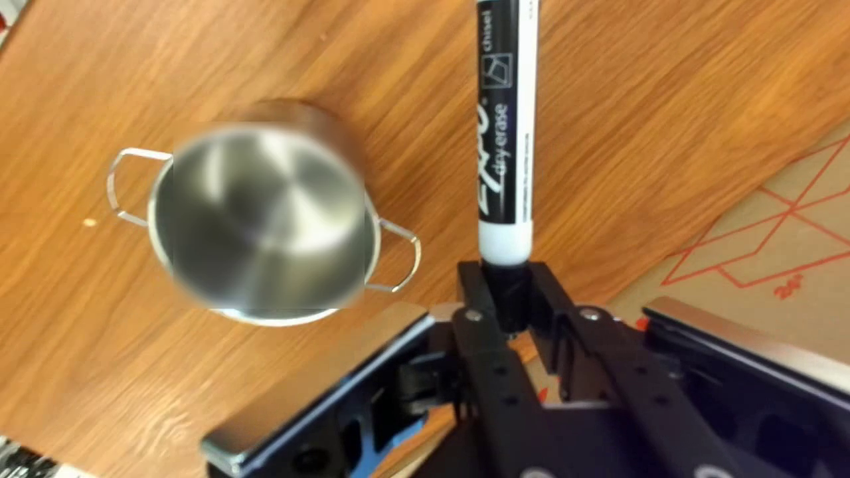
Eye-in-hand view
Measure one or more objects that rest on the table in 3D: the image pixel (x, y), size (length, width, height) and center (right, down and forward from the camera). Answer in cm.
1. silver metal pot: [266, 224], [10.6, 10.0, 7.2], [-7.0, -2.1, 24.0] cm

